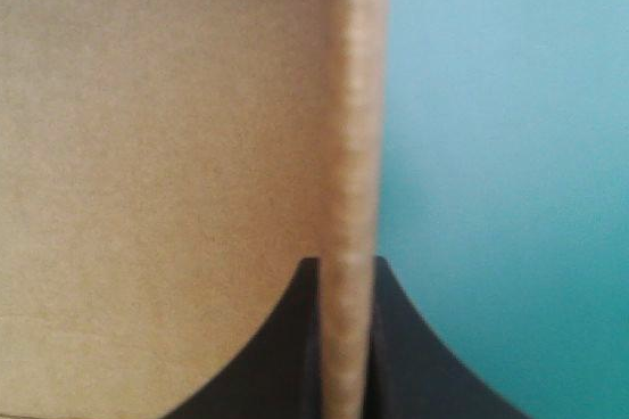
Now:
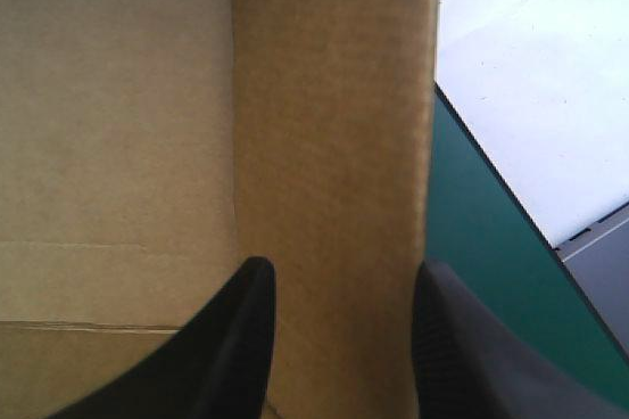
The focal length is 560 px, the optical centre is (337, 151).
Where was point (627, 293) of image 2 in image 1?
out of view
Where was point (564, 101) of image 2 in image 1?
out of view
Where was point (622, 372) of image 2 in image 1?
out of view
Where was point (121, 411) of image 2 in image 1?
on the gripper
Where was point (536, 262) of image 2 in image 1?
out of view
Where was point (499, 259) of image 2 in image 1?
out of view
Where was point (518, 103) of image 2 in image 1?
out of view
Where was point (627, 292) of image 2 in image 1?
out of view
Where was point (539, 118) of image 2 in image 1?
out of view
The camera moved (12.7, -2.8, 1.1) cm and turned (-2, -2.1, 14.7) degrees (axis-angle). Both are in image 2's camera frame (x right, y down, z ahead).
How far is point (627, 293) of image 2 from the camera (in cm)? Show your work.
Same point in image 1: out of view, so can't triangulate
Depth ~ 26.4 cm
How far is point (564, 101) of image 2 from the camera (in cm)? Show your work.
Same point in image 1: out of view, so can't triangulate
Depth ~ 25.7 cm
